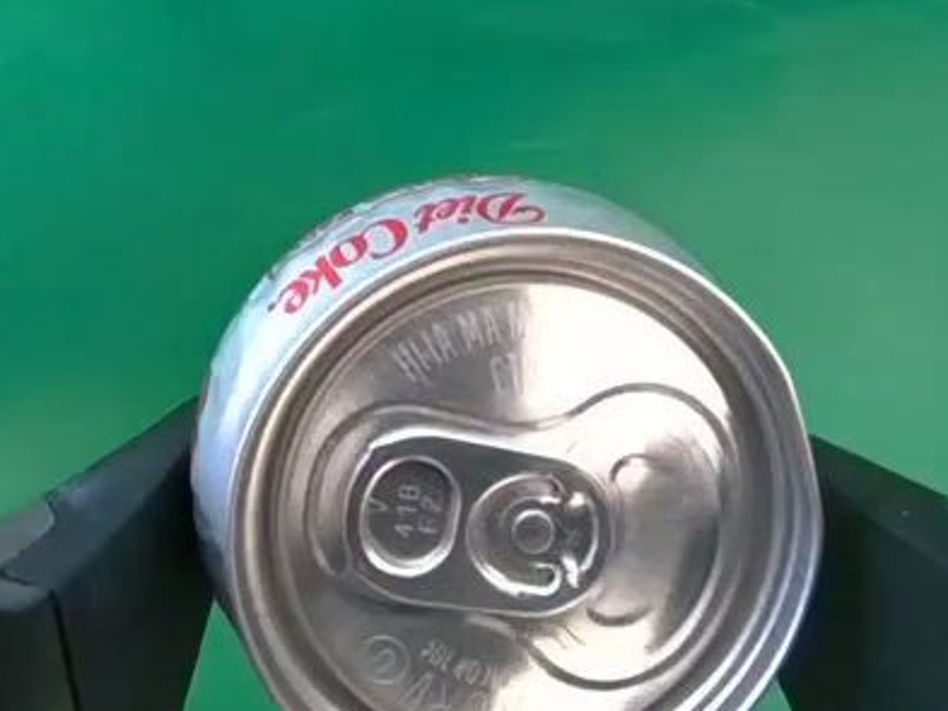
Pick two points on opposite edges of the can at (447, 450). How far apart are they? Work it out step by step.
Real size ~ 6.3 cm
Edges: (194, 450), (809, 450)
Size in the image = 809 - 194 = 615 px
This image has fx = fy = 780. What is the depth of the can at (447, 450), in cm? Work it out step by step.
Depth = focal length * real size / size in the image = 780 * 6.3 / 615 = 8.0 cm
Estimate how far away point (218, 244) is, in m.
0.229
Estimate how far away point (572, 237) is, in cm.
7.8
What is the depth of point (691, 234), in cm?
23.8
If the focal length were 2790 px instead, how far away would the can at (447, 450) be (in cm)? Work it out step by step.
Depth = focal length * real size / size in the image = 2790 * 6.3 / 615 = 28.6 cm
